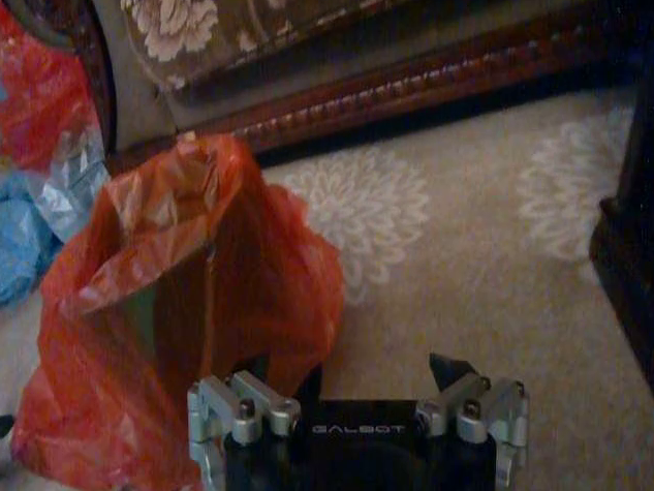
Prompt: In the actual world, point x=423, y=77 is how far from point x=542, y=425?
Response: roughly 55.7 centimetres

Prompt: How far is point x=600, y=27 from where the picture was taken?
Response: The camera is 63.0 centimetres from point x=600, y=27.

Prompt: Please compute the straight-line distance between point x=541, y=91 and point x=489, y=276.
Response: Best guess: 49.9 centimetres.

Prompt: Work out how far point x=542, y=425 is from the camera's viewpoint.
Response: Roughly 37.3 centimetres from the viewpoint.

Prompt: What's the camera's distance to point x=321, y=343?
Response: Close to 42.6 centimetres.

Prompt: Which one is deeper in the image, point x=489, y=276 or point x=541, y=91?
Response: Point x=541, y=91 is more distant.

